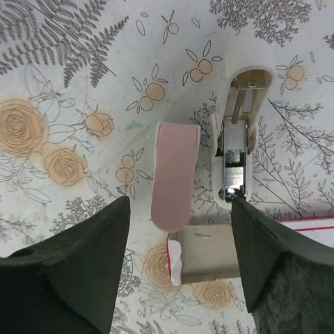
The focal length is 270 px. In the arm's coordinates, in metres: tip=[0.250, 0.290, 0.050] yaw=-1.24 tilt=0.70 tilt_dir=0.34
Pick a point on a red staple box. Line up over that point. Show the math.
Red staple box: at (328, 228)
Where the gripper would land: (180, 204)
Error right in the image: about 0.103 m
Error up in the image: about -0.028 m
Image right, in the arm's axes = (cos(yaw), sin(yaw)) = (cos(-1.24), sin(-1.24)) = (0.325, -0.946)
Image up, in the arm's axes = (-sin(yaw), cos(yaw)) = (0.946, 0.325)
Move = error right * image right + error up * image up = 0.103 * (0.325, -0.946) + (-0.028) * (0.946, 0.325) = (0.007, -0.107) m
New position = tip + move = (0.250, 0.290) + (0.007, -0.107) = (0.257, 0.183) m
Distance to move = sqrt(0.007^2 + (-0.107)^2) = 0.107 m
Lined up already (within 0.02 m)? 0.107 >= 0.02, so no
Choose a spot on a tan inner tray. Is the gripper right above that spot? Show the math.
Tan inner tray: at (224, 261)
Where the gripper would land: (180, 204)
Error right in the image: about 0.033 m
Error up in the image: about -0.058 m
Image right, in the arm's axes = (cos(yaw), sin(yaw)) = (cos(-1.24), sin(-1.24)) = (0.325, -0.946)
Image up, in the arm's axes = (-sin(yaw), cos(yaw)) = (0.946, 0.325)
Move = error right * image right + error up * image up = 0.033 * (0.325, -0.946) + (-0.058) * (0.946, 0.325) = (-0.044, -0.050) m
New position = tip + move = (0.250, 0.290) + (-0.044, -0.050) = (0.206, 0.240) m
Distance to move = sqrt((-0.044)^2 + (-0.050)^2) = 0.067 m
Lined up (within 0.02 m)? 0.067 >= 0.02, so no
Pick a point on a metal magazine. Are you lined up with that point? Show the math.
Metal magazine: at (238, 149)
Where the gripper would land: (180, 204)
Error right in the image: about 0.036 m
Error up in the image: about 0.028 m
Image right, in the arm's axes = (cos(yaw), sin(yaw)) = (cos(-1.24), sin(-1.24)) = (0.325, -0.946)
Image up, in the arm's axes = (-sin(yaw), cos(yaw)) = (0.946, 0.325)
Move = error right * image right + error up * image up = 0.036 * (0.325, -0.946) + 0.028 * (0.946, 0.325) = (0.038, -0.025) m
New position = tip + move = (0.250, 0.290) + (0.038, -0.025) = (0.288, 0.265) m
Distance to move = sqrt(0.038^2 + (-0.025)^2) = 0.045 m
Lined up (within 0.02 m)? 0.045 >= 0.02, so no
